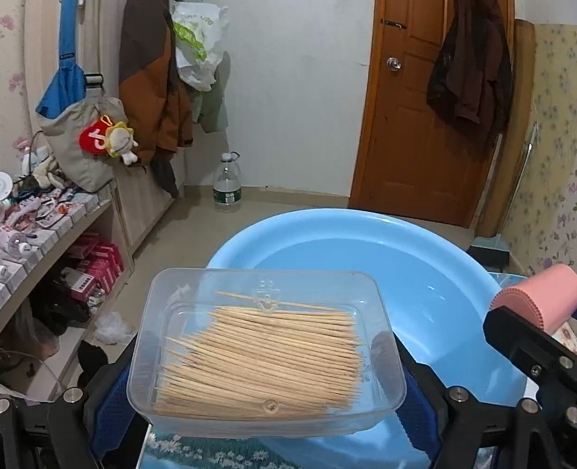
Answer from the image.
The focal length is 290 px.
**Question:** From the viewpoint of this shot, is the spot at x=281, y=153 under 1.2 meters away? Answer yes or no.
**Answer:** no

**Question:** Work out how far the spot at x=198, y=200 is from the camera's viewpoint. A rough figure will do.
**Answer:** It's roughly 1.7 meters from the lens.

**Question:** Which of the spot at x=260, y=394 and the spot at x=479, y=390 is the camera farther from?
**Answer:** The spot at x=479, y=390.

